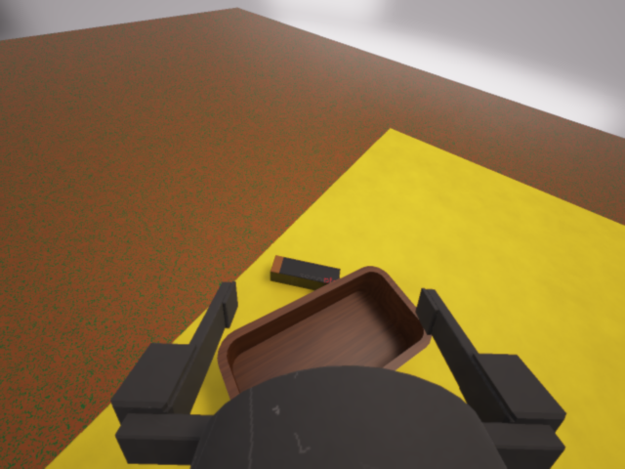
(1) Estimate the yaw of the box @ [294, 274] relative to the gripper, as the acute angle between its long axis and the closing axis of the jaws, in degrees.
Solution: 9
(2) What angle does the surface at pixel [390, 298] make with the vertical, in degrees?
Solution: 0
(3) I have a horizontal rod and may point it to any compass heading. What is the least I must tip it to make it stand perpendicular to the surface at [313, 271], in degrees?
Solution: 90
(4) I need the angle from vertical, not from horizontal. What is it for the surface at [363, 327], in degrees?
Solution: 90
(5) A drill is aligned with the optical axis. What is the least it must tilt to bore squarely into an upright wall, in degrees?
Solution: 50
